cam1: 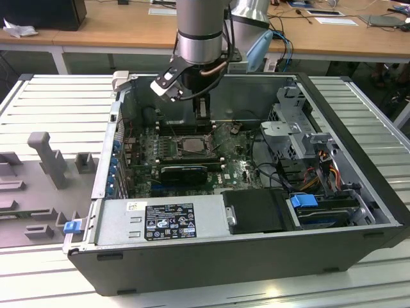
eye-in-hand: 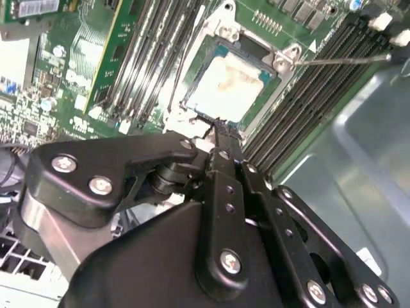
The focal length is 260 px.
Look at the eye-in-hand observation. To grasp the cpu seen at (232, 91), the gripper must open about 0.043 m.
